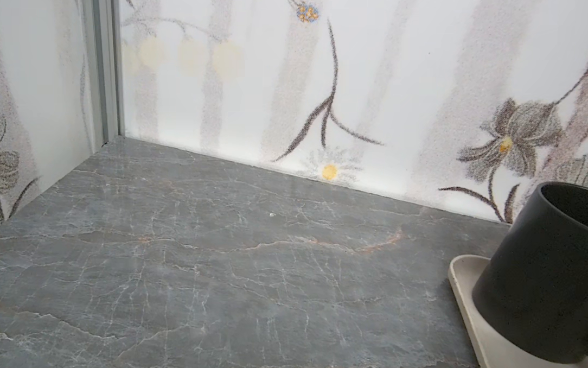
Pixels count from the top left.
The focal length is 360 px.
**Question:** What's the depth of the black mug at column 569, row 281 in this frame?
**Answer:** about 27.3 cm

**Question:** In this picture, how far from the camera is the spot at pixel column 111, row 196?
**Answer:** about 34.7 cm

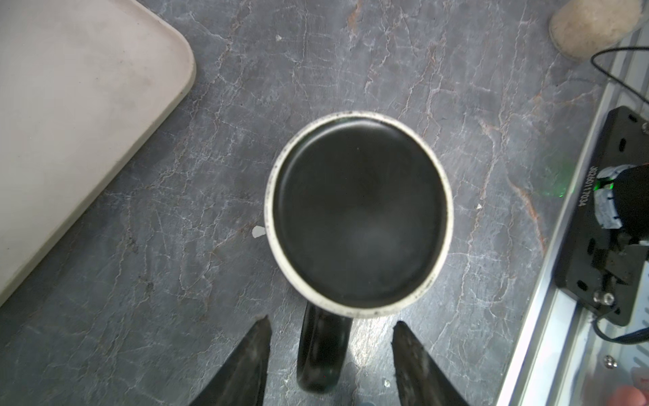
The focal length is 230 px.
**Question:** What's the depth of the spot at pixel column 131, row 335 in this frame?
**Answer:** about 15.5 cm

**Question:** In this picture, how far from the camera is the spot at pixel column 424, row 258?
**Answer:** about 9.1 cm

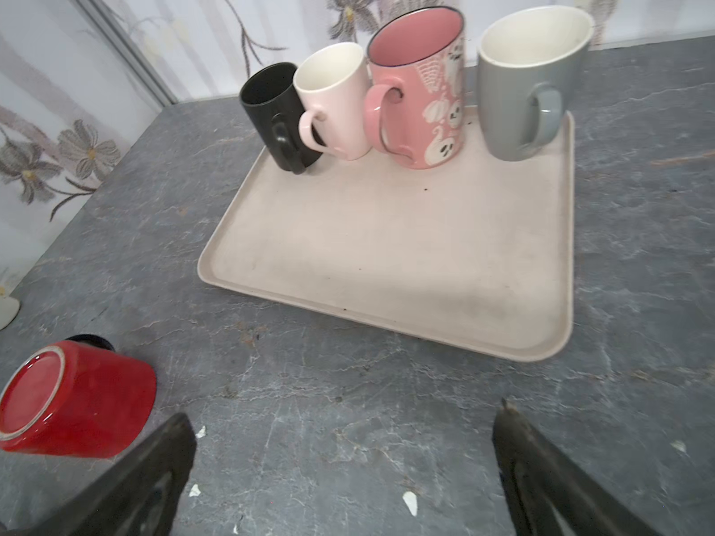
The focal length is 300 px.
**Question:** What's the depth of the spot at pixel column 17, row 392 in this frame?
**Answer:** about 24.7 cm

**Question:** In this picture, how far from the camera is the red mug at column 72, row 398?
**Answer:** about 23.9 cm

